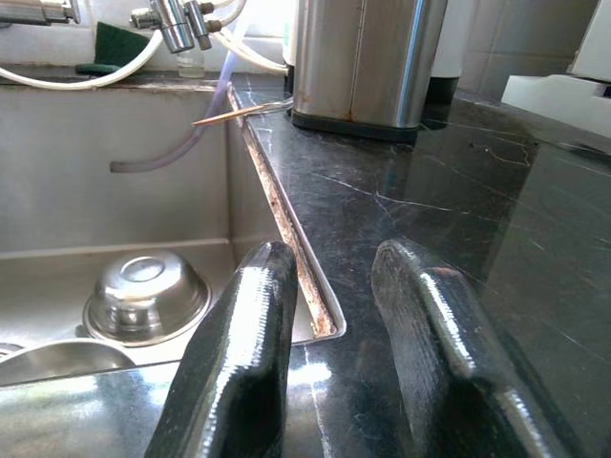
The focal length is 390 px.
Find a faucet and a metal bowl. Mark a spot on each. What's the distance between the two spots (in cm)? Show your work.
Faucet: pixel (181, 23), depth: about 31.7 cm
Metal bowl: pixel (149, 296), depth: about 43.6 cm
Offset across the image: about 25.9 cm
Depth offset = 43.6 - 31.7 = 11.9 cm
Straight-line distance = sqrt(offset across the image^2 + depth offset^2) = sqrt(25.9^2 + 11.9^2) = 28.5 cm
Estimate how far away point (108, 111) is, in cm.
45.8
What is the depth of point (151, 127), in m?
0.48
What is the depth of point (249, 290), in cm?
7.2
